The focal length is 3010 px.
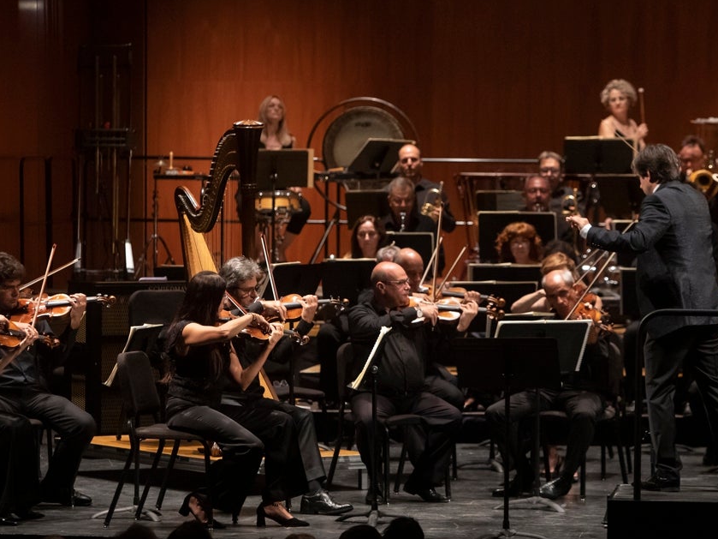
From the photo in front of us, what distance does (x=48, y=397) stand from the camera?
13.9 metres

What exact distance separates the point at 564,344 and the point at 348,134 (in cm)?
990

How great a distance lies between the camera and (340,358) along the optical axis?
1442cm

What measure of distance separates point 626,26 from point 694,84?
2.61 feet

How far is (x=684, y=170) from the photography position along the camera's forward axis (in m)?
20.8

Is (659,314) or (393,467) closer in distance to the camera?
(659,314)

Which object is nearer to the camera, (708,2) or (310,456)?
(310,456)

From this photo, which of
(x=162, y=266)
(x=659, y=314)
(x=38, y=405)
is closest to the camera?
(x=659, y=314)

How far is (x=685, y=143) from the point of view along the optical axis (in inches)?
849

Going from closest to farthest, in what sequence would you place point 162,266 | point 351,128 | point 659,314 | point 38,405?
point 659,314
point 38,405
point 162,266
point 351,128

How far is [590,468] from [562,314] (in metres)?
1.46

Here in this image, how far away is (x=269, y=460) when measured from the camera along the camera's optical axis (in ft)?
44.3

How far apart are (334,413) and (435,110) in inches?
414

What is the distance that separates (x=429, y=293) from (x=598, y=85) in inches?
459

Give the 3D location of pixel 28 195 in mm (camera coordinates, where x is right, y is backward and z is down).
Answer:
(-2466, -22510, -549)

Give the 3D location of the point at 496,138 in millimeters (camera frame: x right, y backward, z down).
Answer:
(1245, -27195, -1184)

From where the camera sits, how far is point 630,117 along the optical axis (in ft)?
86.5

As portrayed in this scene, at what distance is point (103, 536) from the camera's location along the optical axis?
1249cm

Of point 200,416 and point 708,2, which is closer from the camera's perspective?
point 200,416

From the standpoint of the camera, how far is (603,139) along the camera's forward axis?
21374 mm

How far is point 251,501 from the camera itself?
14401 millimetres

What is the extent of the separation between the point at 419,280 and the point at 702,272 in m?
3.18

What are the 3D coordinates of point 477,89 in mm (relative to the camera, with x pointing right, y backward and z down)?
(1063, -27076, -1617)
